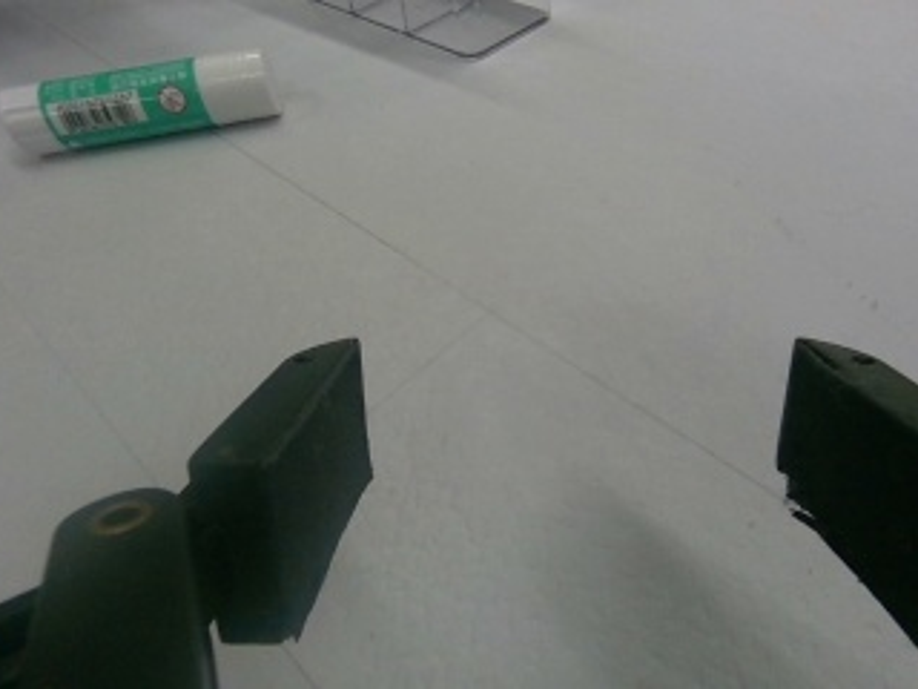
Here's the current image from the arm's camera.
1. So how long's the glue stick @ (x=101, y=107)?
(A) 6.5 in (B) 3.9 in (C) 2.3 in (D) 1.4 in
B
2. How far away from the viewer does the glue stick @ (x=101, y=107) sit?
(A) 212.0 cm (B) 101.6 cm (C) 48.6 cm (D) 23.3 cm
D
